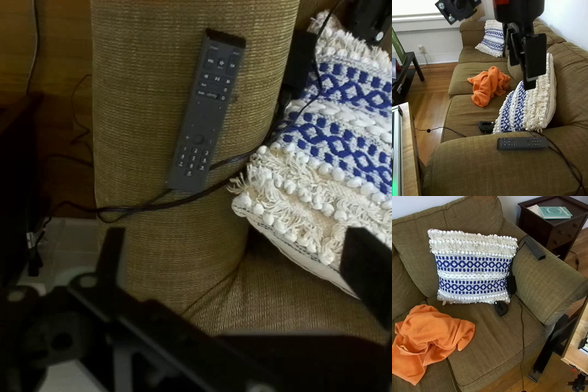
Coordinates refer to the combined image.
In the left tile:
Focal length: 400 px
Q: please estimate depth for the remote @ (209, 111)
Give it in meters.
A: Looks like 0.437 m.
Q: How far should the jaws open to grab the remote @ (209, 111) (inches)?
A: It's about 1.8 in across.
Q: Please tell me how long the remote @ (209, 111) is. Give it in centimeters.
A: It's 17.9 cm long.
